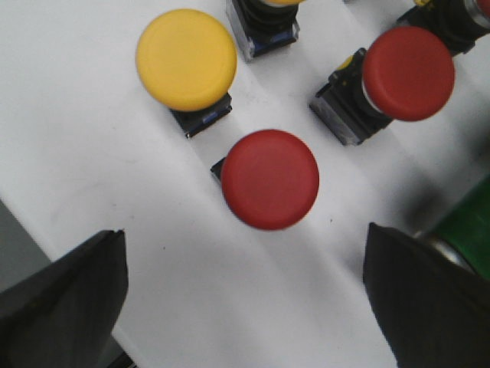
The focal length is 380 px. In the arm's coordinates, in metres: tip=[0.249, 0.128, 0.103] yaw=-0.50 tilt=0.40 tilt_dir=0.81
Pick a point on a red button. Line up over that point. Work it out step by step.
Red button: pixel (269, 172)
Where the gripper would land: (221, 229)
Offset right in the image ≈ 0.012 m
Offset up in the image ≈ 0.032 m
Image right, in the arm's axes = (cos(yaw), sin(yaw)) = (cos(-0.50), sin(-0.50)) = (0.878, -0.479)
Image up, in the arm's axes = (-sin(yaw), cos(yaw)) = (0.479, 0.878)
Move = offset right × image right + offset up × image up = 0.012 × (0.878, -0.479) + 0.032 × (0.479, 0.878) = (0.026, 0.022) m
Target = tip + move = (0.249, 0.128) + (0.026, 0.022) = (0.275, 0.150) m
Distance to move = √(0.026² + 0.022²) = 0.034 m
Lined up before the move (within 0.02 m)? 0.034 ≥ 0.02, so no
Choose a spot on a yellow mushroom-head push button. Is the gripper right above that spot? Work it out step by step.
Yellow mushroom-head push button: pixel (264, 24)
Where the gripper would land: (221, 229)
Offset right in the image ≈ 0.015 m
Offset up in the image ≈ 0.105 m
Image right, in the arm's axes = (cos(yaw), sin(yaw)) = (cos(-0.50), sin(-0.50)) = (0.878, -0.479)
Image up, in the arm's axes = (-sin(yaw), cos(yaw)) = (0.479, 0.878)
Move = offset right × image right + offset up × image up = 0.015 × (0.878, -0.479) + 0.105 × (0.479, 0.878) = (0.063, 0.085) m
Target = tip + move = (0.249, 0.128) + (0.063, 0.085) = (0.312, 0.213) m
Distance to move = √(0.063² + 0.085²) = 0.106 m
Lined up (within 0.02 m)? 0.106 ≥ 0.02, so no
